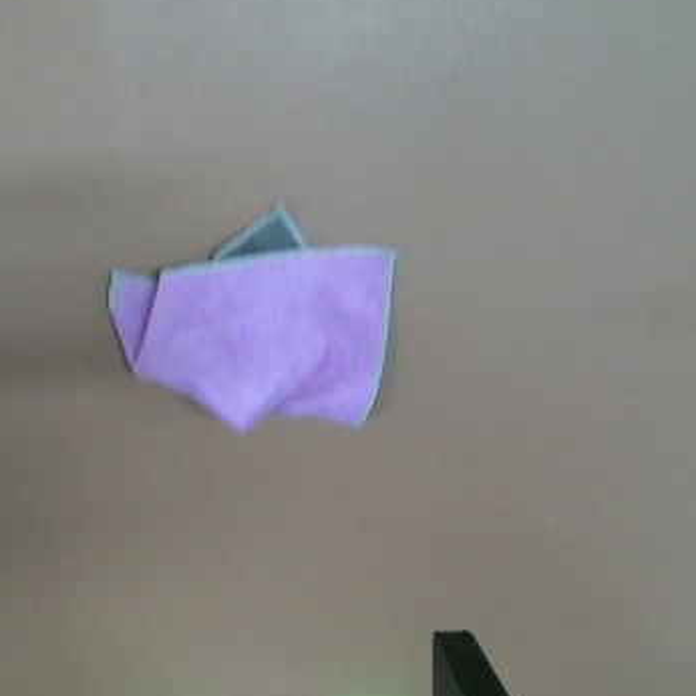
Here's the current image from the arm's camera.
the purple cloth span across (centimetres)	11.3
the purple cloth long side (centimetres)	18.9
